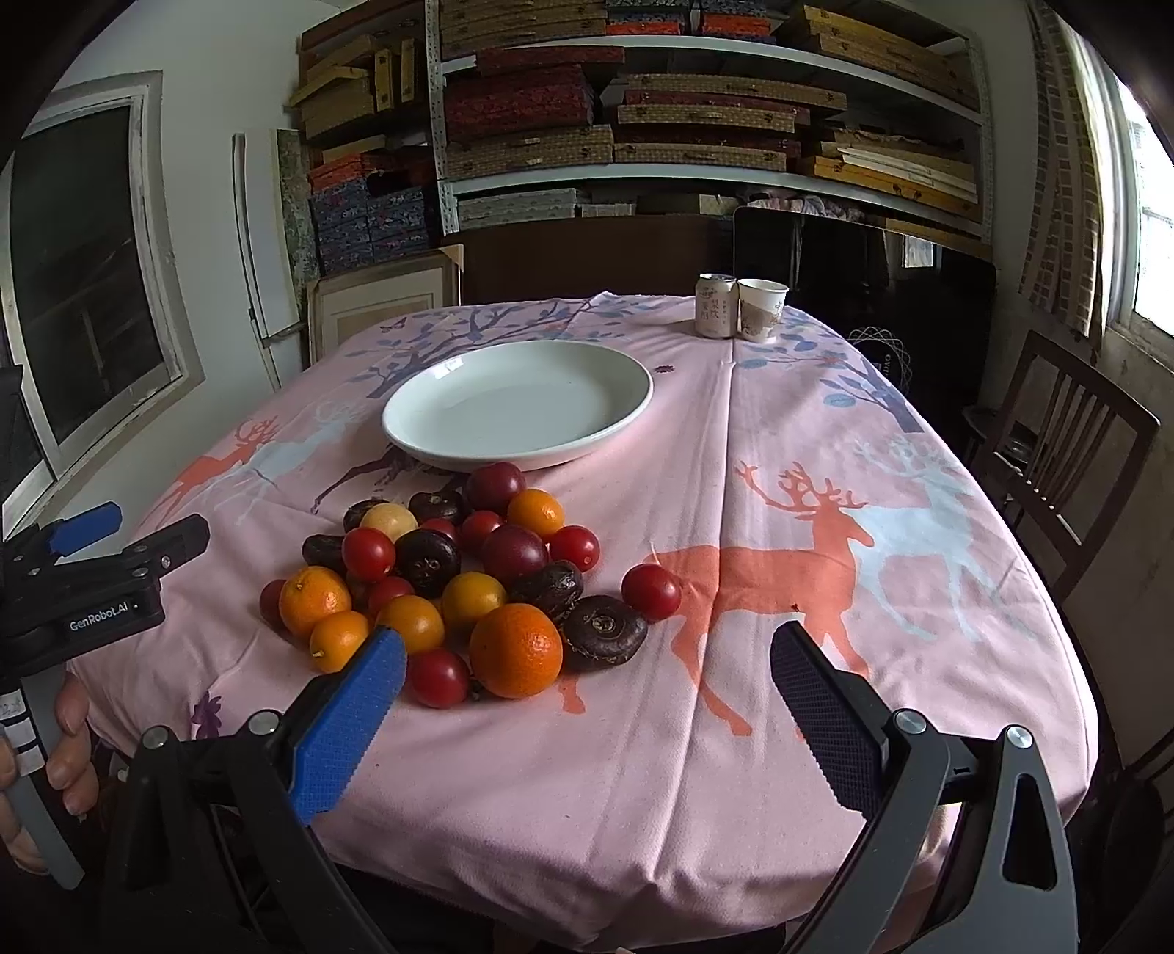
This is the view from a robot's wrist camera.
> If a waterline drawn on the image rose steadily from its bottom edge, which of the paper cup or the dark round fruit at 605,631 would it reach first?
the dark round fruit
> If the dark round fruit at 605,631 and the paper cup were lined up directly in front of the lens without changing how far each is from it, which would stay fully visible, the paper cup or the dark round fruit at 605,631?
the dark round fruit
